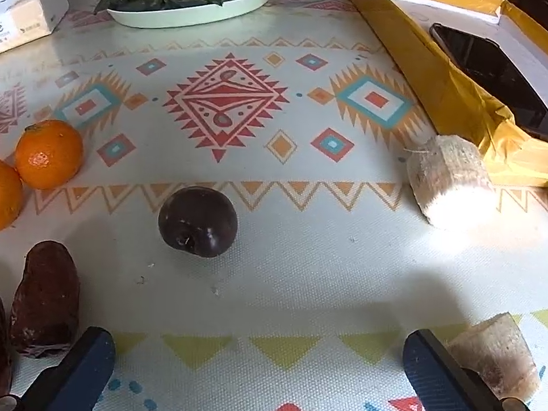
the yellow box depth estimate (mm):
136
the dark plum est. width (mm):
30
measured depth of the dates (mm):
100
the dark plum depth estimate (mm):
120
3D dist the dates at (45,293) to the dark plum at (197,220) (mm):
59
